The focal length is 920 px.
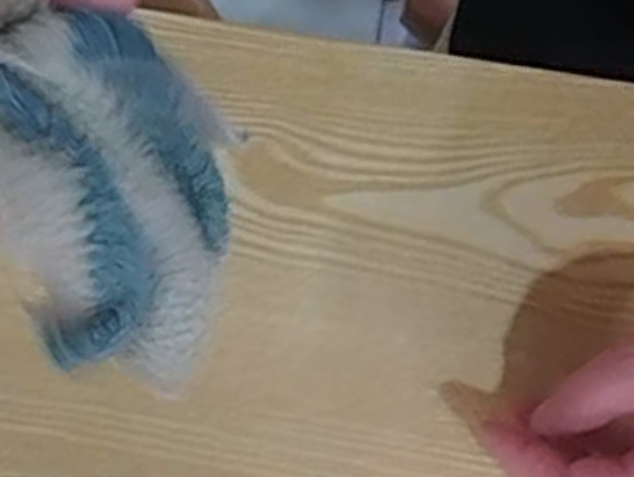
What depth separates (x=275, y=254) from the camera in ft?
1.38

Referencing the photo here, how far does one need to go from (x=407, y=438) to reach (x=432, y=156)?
0.13m

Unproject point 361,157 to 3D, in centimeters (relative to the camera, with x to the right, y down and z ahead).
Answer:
(2.1, -3.8, 43.4)

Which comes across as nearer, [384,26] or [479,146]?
[479,146]

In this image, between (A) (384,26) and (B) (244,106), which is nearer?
(B) (244,106)

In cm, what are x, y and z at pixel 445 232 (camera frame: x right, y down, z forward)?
(5.8, -0.3, 42.9)

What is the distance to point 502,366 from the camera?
1.348 feet

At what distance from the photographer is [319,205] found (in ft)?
1.40

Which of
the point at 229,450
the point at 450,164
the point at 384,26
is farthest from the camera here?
the point at 384,26

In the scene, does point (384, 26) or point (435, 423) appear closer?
point (435, 423)

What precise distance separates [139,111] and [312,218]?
0.15 metres

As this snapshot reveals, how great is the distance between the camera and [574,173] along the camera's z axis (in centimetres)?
43.9

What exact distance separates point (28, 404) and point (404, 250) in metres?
0.18

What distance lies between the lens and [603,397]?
34.6 cm

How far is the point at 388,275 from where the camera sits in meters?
0.42

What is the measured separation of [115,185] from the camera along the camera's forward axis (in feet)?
0.94

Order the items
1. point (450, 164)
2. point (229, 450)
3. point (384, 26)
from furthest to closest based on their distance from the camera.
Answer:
1. point (384, 26)
2. point (450, 164)
3. point (229, 450)

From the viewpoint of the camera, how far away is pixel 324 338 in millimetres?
411

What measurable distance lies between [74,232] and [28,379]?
142 millimetres

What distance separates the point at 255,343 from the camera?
1.339 feet

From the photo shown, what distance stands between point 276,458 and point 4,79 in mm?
211

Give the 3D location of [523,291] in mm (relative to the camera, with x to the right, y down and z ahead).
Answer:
(92, 23, 423)

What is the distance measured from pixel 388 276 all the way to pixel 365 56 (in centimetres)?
11.1
